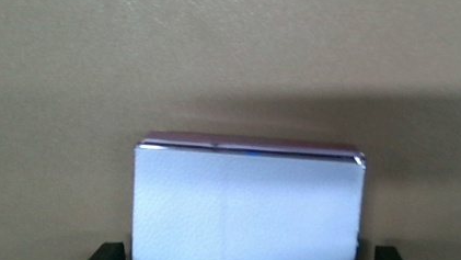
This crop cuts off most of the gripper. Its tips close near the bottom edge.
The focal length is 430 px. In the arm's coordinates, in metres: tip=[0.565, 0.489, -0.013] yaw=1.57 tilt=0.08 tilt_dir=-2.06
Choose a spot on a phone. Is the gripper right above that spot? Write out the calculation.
Phone: pixel (246, 249)
Where the gripper would land: (254, 256)
Error right in the picture ~ 0.001 m
Error up in the picture ~ 0.014 m
Picture right, in the arm's axes = (cos(yaw), sin(yaw)) = (cos(1.57), sin(1.57)) = (0.001, 1.000)
Picture up, in the arm's axes = (-sin(yaw), cos(yaw)) = (-1.000, 0.001)
Move = error right * picture right + error up * picture up = 0.001 * (0.001, 1.000) + 0.014 * (-1.000, 0.001) = (-0.014, 0.001) m
Target = tip + move = (0.565, 0.489) + (-0.014, 0.001) = (0.551, 0.490) m
Length of the move = sqrt((-0.014)**2 + 0.001**2) = 0.014 m
Lined up (within 0.02 m)? 0.014 < 0.02, so yes
